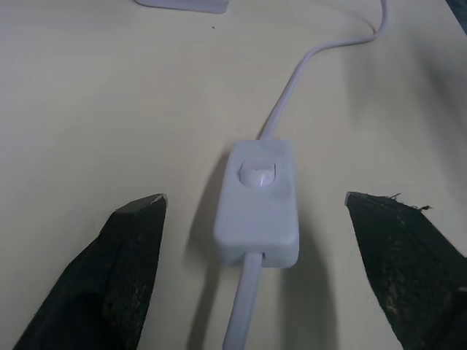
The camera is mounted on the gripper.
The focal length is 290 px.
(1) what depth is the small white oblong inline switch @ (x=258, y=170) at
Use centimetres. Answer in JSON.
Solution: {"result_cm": 10.1}
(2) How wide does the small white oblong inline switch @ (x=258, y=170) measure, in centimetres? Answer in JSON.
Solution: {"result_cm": 1.3}
